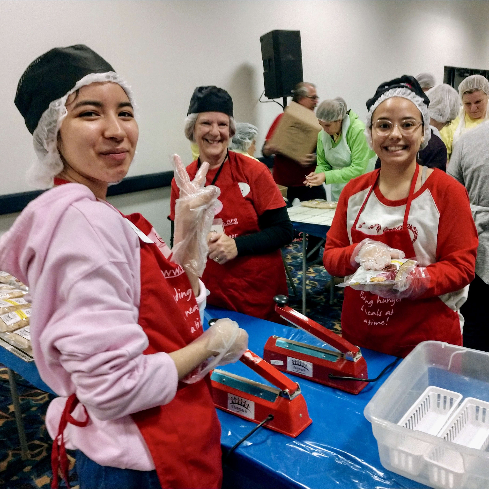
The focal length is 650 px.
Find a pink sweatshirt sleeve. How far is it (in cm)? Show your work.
Pixel: (100, 319)
Edges: (74, 209), (122, 415)
Apparent size = sqrt((122 - 74)^2 + (415 - 209)^2) = 212 px
True size ≈ 33.6 cm
Distance from the camera = focal length * true size / apparent size = 650 * 33.6 / 212 = 103.0 cm
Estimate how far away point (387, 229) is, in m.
1.714
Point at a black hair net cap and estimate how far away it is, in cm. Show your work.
Pixel: (55, 79)
Edges: (17, 107), (94, 51)
Apparent size = sqrt((94 - 17)^2 + (107 - 51)^2) = 95 px
True size ≈ 16.8 cm
Distance from the camera = focal length * true size / apparent size = 650 * 16.8 / 95 = 114.9 cm
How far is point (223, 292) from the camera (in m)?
2.096
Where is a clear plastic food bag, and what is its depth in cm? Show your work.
Pixel: (391, 279)
Edges: (338, 284), (429, 278)
Apparent size = sqrt((429 - 338)^2 + (284 - 278)^2) = 91 px
True size ≈ 22.2 cm
Distance from the camera = focal length * true size / apparent size = 650 * 22.2 / 91 = 158.6 cm
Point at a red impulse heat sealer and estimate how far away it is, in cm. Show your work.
Pixel: (316, 355)
Edges: (274, 335), (366, 383)
Apparent size = sqrt((366 - 274)^2 + (383 - 335)^2) = 104 px
True size ≈ 24.2 cm
Distance from the camera = focal length * true size / apparent size = 650 * 24.2 / 104 = 151.2 cm
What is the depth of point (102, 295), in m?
1.023
